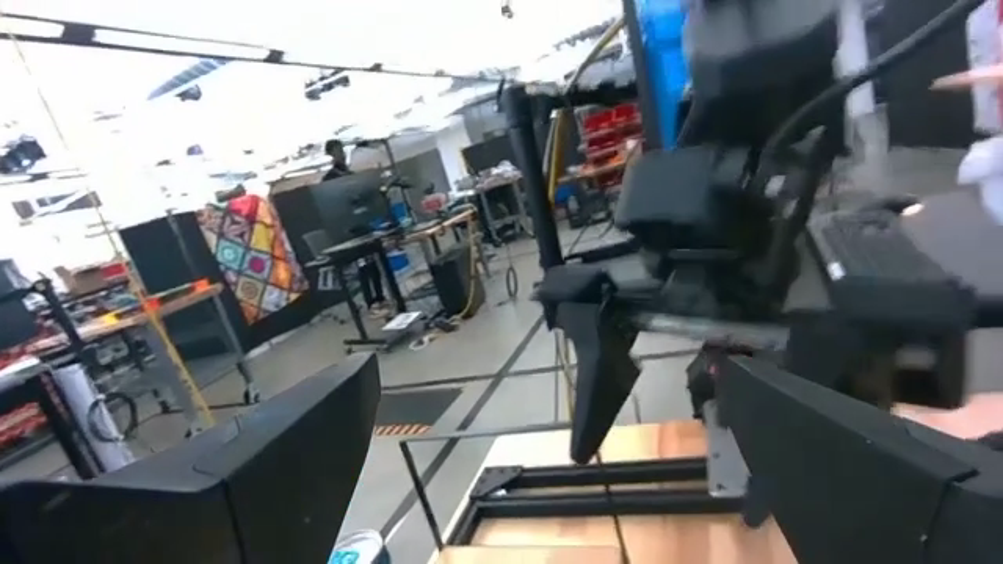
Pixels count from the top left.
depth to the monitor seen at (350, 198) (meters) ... 4.044
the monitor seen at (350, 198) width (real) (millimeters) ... 543
